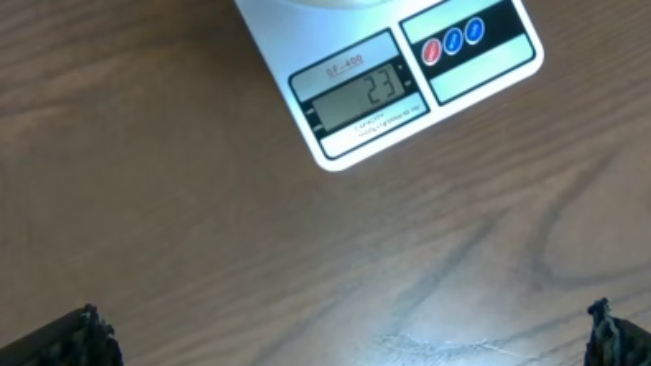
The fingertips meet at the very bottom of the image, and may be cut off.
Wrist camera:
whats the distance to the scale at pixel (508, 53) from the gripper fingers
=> Right now, the scale at pixel (508, 53) is 10.2 in from the gripper tips.
